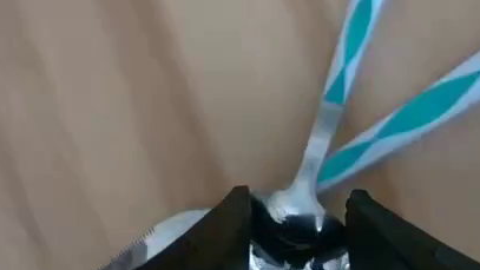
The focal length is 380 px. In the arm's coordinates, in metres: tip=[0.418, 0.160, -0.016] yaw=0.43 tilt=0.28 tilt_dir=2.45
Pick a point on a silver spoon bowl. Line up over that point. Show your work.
Silver spoon bowl: at (289, 267)
Spot straight below the gripper: (299, 204)
Offset right in the picture ~ -0.002 m
Offset up in the picture ~ -0.012 m
Picture right, in the arm's axes = (cos(yaw), sin(yaw)) = (cos(0.43), sin(0.43)) = (0.909, 0.417)
Picture up, in the arm's axes = (-sin(yaw), cos(yaw)) = (-0.417, 0.909)
Move = offset right * picture right + offset up * picture up = -0.002 * (0.909, 0.417) + (-0.012) * (-0.417, 0.909) = (0.003, -0.012) m
New position = tip + move = (0.418, 0.160) + (0.003, -0.012) = (0.421, 0.148) m
Length of the move = sqrt(0.003**2 + (-0.012)**2) = 0.012 m
Lined up before moving (within 0.02 m)? 0.012 < 0.02, so yes
